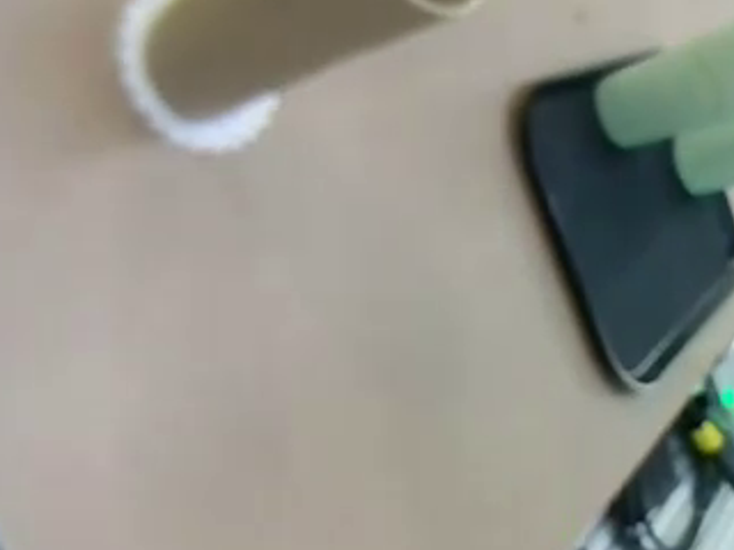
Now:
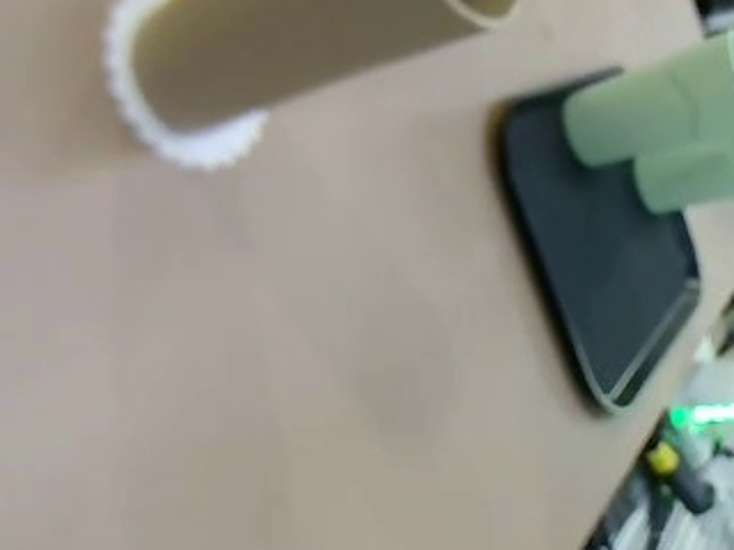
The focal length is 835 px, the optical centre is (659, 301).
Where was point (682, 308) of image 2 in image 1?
[721, 288]
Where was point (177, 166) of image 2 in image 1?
[186, 152]
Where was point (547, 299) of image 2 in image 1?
[570, 277]
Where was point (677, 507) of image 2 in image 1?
[724, 487]
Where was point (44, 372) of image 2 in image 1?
[54, 339]
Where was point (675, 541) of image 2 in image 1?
[720, 521]
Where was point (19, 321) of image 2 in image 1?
[31, 294]
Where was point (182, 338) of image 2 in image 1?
[186, 309]
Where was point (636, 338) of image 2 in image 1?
[668, 317]
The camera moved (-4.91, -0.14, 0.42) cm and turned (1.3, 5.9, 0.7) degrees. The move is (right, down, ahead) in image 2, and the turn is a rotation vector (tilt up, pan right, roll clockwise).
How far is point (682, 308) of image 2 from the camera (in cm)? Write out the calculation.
In image 1: (721, 288)
Lens distortion: small
Without the rotation = (721, 288) rotated by (-1.3, -5.9, -0.7) degrees = (635, 307)
Parallax in x = 635 - 682 = -47 px
Pixels from centre = 635 - 659 = -24 px
Depth = (focal length × move right - pixels from centre × move ahead) / parallax = (835 × (-4.91) - (-24) × 0.42) / (-47) = (-4099.85 - (-10.08)) / (-47) = -4089.77 / (-47) = 87.0 cm
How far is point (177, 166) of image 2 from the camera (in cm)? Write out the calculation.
In image 1: (186, 152)
Lens distortion: too large to triangulate
Depth ≈ 32.1 cm
